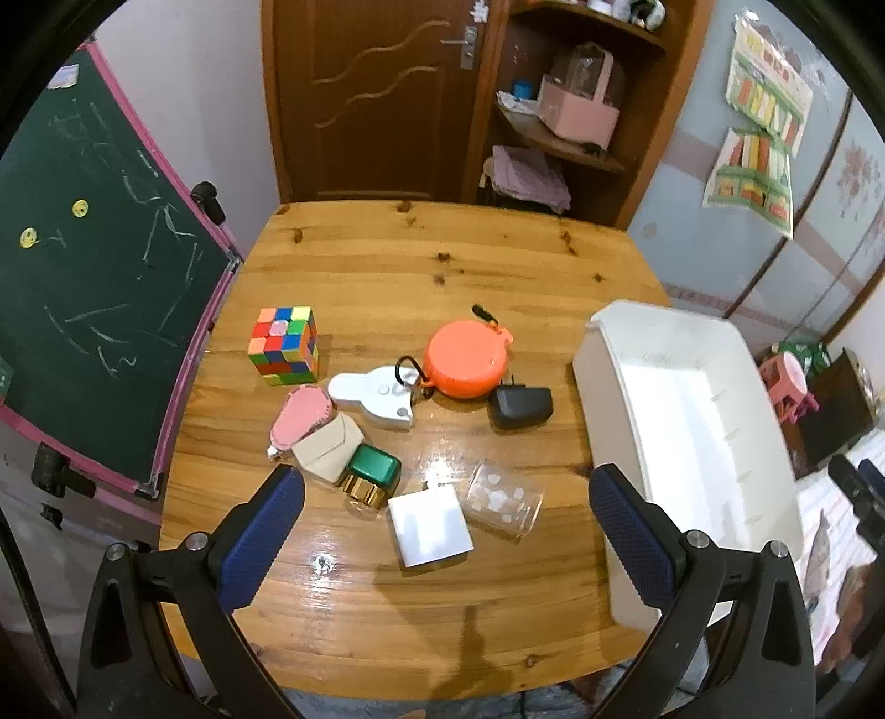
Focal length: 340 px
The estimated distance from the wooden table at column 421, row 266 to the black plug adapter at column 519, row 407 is 0.233 meters.
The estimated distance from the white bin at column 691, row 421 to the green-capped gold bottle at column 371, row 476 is 0.372 meters.
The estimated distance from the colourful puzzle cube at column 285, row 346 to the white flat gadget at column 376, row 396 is 0.093 meters.
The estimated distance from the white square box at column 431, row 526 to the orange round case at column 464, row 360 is 0.145 meters.
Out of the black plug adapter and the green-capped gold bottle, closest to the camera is the green-capped gold bottle.
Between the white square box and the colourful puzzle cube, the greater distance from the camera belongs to the colourful puzzle cube.
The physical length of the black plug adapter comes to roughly 0.063 meters.
